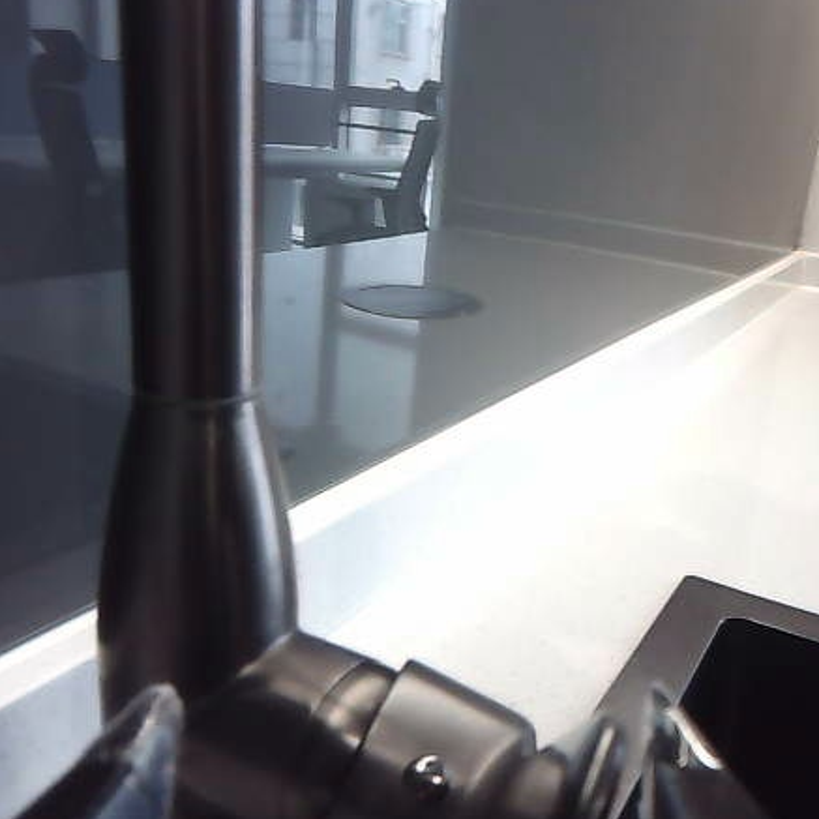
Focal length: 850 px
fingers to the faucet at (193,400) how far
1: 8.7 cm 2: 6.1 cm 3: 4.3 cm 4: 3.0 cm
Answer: 1
